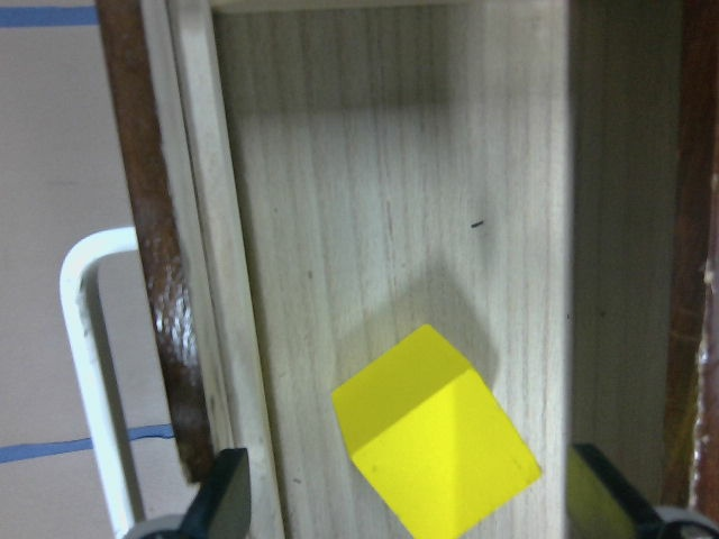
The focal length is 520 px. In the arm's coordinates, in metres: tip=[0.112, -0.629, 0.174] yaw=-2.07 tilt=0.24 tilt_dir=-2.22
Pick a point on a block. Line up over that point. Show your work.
Block: at (428, 432)
Where the gripper would land: (397, 449)
Error right in the picture ≈ 0.010 m
Error up in the picture ≈ 0.004 m
Picture right, in the arm's axes = (cos(yaw), sin(yaw)) = (cos(-2.07), sin(-2.07)) = (-0.479, -0.878)
Picture up, in the arm's axes = (-sin(yaw), cos(yaw)) = (0.878, -0.479)
Move = error right · picture right + error up · picture up = 0.010 · (-0.479, -0.878) + 0.004 · (0.878, -0.479) = (-0.001, -0.011) m
Goal = tip + move = (0.112, -0.629) + (-0.001, -0.011) = (0.111, -0.640) m
Length of the move = √((-0.001)² + (-0.011)²) = 0.011 m
Lined up to begin with (within 0.02 m)? 0.011 < 0.02, so yes
